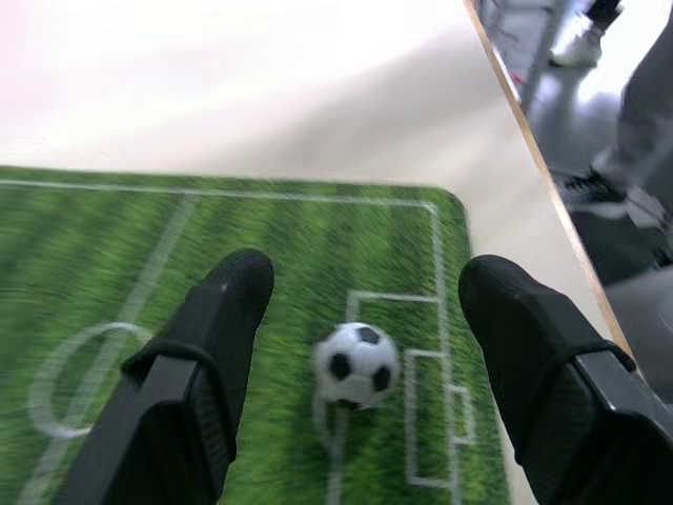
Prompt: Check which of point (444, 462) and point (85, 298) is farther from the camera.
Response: point (85, 298)

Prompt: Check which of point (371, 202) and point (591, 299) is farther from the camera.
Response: point (371, 202)

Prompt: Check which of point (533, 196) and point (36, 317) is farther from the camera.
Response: point (533, 196)

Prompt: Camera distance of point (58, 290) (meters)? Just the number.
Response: 0.163

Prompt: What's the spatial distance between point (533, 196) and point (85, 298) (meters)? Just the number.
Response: 0.190

